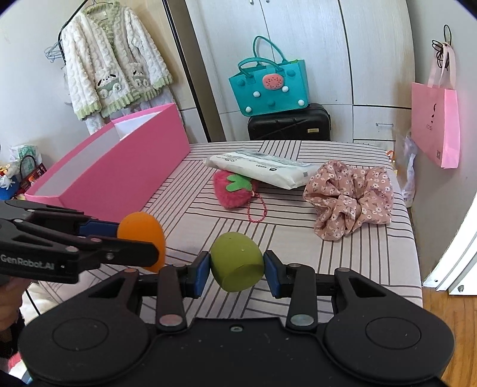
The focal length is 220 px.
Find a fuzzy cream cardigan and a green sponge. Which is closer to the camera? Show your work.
Fuzzy cream cardigan: pixel (114, 68), depth ≈ 77.7 cm
Green sponge: pixel (236, 265), depth ≈ 13.2 cm
Compare the depths: 13.2 < 77.7
Closer to the camera: green sponge
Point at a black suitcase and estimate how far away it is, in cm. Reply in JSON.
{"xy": [289, 123], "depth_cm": 81.0}
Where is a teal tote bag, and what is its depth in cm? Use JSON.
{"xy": [268, 89], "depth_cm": 76.4}
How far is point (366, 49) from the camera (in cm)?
65.3
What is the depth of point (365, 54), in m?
0.674
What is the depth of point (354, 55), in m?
0.696
